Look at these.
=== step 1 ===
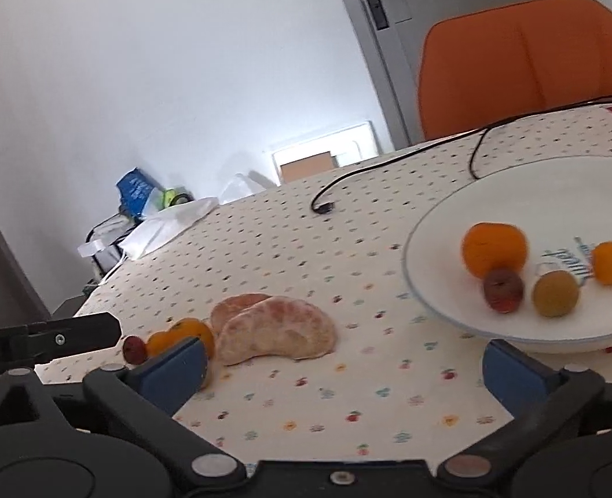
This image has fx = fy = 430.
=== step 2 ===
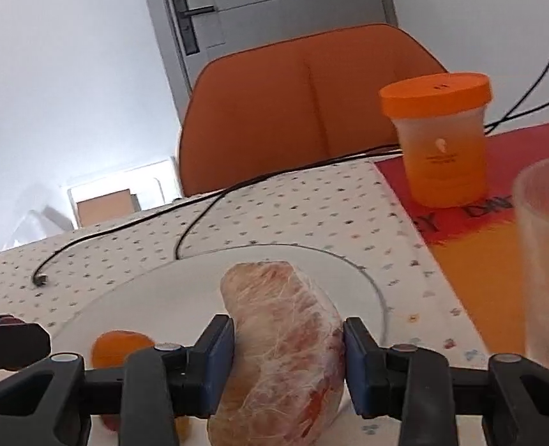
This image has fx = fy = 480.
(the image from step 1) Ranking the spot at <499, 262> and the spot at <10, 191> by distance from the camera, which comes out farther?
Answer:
The spot at <10, 191>
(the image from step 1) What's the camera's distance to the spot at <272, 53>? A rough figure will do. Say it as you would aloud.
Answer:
One hundred seventy-one centimetres
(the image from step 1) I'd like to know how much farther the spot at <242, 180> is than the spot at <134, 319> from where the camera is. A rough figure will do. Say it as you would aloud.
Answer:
One hundred forty centimetres
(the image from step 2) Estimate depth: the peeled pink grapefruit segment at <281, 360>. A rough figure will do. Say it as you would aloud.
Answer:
Thirteen centimetres
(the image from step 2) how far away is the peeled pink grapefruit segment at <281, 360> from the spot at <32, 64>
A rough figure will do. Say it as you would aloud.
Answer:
One hundred ninety-one centimetres
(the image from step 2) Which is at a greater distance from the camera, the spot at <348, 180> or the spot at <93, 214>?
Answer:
The spot at <93, 214>
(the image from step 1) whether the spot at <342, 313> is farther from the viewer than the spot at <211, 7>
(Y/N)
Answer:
N
